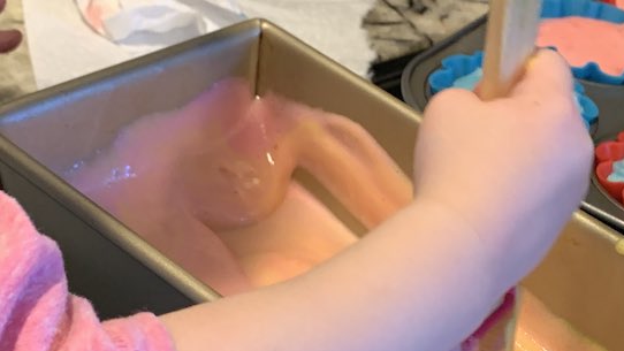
Query: Tell me the distance from the viewpoint to the blue silicone liner near (476, 63). (Unit: inches) Format: JSON
Result: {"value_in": 23.1}
Query: longest dimension the blue silicone liner near (476, 63)
(Unit: inches) Format: JSON
Result: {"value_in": 2.6}
